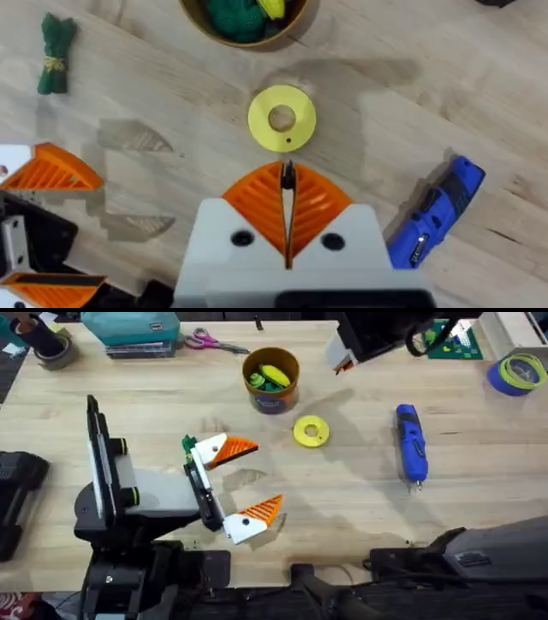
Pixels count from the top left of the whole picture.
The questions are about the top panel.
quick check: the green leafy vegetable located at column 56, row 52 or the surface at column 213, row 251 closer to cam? the surface at column 213, row 251
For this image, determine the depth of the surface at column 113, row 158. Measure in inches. 17.4in
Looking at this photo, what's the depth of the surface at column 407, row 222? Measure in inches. 16.7in
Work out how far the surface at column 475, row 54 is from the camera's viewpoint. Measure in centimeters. 40.0cm
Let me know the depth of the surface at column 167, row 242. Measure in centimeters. 46.9cm
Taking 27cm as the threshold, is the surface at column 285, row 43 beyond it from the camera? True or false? true
